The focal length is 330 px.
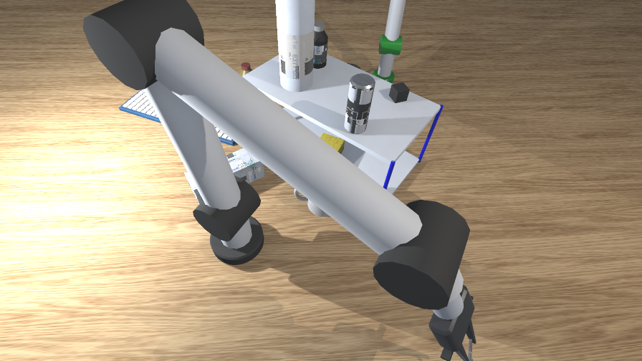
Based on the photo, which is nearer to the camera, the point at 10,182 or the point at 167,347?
the point at 167,347

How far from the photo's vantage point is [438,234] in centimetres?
40.5

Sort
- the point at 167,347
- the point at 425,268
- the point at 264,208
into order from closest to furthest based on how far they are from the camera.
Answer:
the point at 425,268 → the point at 167,347 → the point at 264,208

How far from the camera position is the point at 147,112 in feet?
3.584

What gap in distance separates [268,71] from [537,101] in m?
1.027

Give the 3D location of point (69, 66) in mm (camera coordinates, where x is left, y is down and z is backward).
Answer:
(963, -435, -1262)

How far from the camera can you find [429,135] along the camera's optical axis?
93.9 centimetres

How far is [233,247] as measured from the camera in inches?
30.51

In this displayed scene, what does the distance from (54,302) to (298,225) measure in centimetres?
56.3

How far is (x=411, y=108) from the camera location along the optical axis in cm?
85.0

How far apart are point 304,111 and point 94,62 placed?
1.003m

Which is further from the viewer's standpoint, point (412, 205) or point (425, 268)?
point (412, 205)

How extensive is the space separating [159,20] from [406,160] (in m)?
0.775

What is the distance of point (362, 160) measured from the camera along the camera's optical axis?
3.304 ft

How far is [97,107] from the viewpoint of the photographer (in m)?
1.123

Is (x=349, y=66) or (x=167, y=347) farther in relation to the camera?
(x=349, y=66)

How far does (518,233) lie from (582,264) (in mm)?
158

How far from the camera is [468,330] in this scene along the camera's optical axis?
58.0 cm

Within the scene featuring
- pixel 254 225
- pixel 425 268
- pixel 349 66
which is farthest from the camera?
pixel 349 66

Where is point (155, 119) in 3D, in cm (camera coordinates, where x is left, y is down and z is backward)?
(54.6, -19.9, -108.4)

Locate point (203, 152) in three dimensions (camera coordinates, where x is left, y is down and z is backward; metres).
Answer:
(0.196, -0.046, -0.552)

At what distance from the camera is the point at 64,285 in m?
0.743

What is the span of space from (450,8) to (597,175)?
1154 mm
